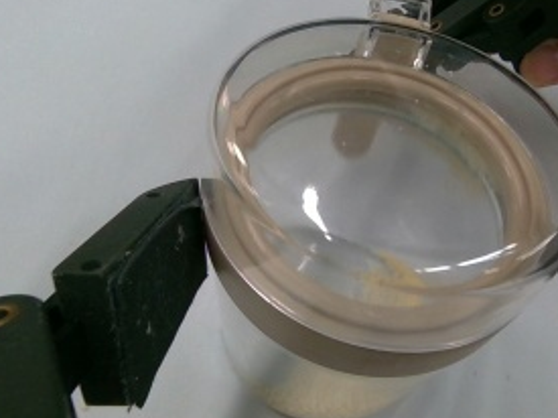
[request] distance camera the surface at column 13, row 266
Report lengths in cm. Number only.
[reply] 18.0
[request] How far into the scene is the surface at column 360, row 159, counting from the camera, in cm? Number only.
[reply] 9.3
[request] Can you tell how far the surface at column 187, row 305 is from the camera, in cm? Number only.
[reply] 9.4
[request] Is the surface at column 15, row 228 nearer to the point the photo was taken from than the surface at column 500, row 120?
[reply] No
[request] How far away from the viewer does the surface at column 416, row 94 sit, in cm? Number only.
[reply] 9.5
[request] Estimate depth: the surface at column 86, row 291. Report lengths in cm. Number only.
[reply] 7.0
